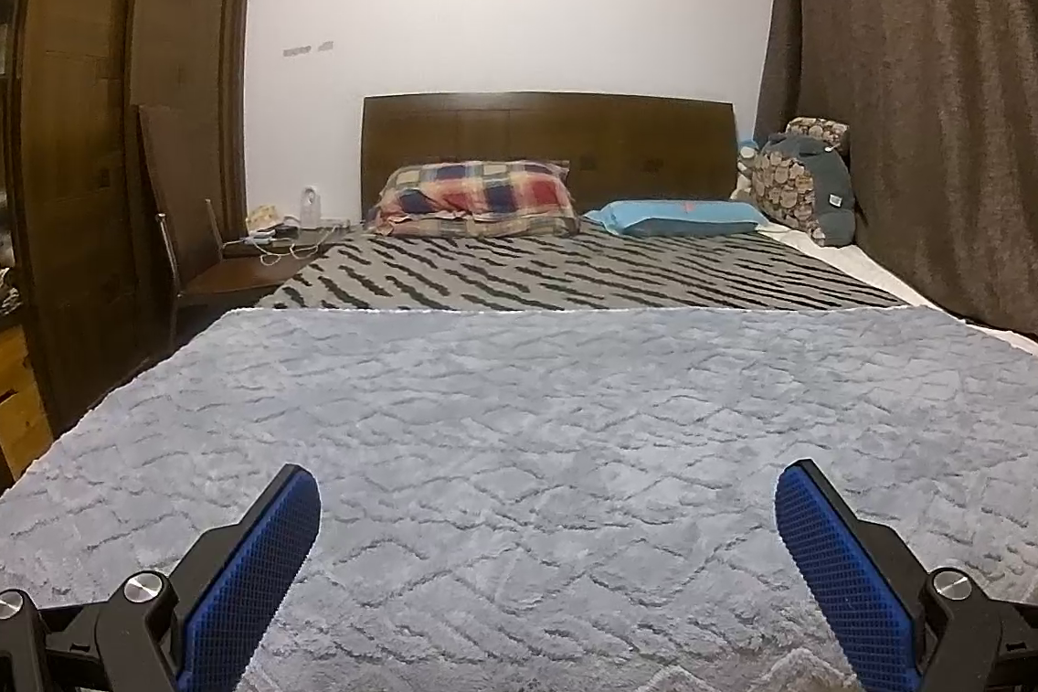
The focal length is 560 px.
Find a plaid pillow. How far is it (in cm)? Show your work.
Position in the image: (436, 197)
Edges: (379, 199), (571, 196)
Size in pixels = √((571 - 379)² + (199 - 196)²) = 192 px
Actual size ≈ 62.8 cm
Distance = focal length × actual size / size in pixels = 560 × 62.8 / 192 = 183.2 cm
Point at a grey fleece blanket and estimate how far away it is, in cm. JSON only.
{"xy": [547, 598], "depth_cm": 36.0}
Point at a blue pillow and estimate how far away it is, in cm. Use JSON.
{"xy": [629, 218], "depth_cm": 182.6}
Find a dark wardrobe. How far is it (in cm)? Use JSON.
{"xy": [100, 48], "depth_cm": 105.6}
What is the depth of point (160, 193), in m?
1.361
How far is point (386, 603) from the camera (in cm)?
34.2
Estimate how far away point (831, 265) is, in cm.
148.2
